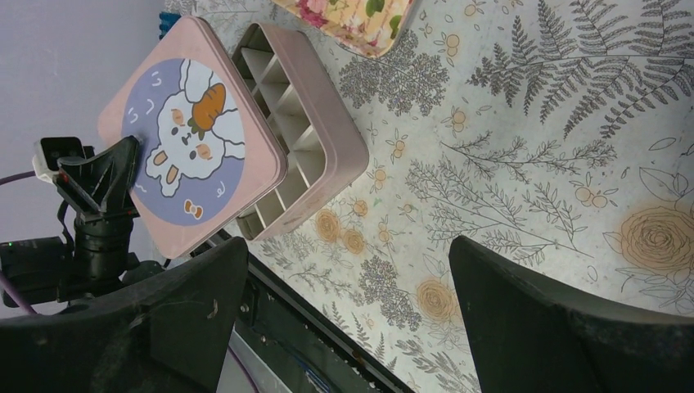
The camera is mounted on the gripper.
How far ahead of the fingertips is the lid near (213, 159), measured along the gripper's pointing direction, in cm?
15.8 cm.
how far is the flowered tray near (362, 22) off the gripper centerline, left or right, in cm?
1.2 cm to the right.
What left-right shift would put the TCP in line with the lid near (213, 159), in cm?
12.7 cm to the left.
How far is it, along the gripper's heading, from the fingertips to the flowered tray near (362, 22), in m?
0.258 m.
